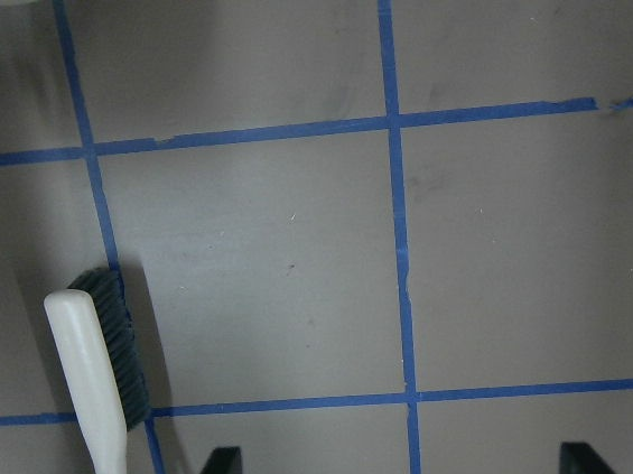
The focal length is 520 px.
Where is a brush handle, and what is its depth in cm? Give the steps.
Location: (71, 310)
Endpoints: (77, 416), (120, 405)
Span in pixels = sqrt((120 - 77)^2 + (416 - 405)^2) = 44 px
Real span: about 3.4 cm
Distance = focal length * real span / span in pixels = 520 * 3.4 / 44 = 40.2 cm
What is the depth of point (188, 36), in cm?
39.1
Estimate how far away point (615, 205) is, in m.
0.42
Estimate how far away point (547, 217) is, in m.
0.42
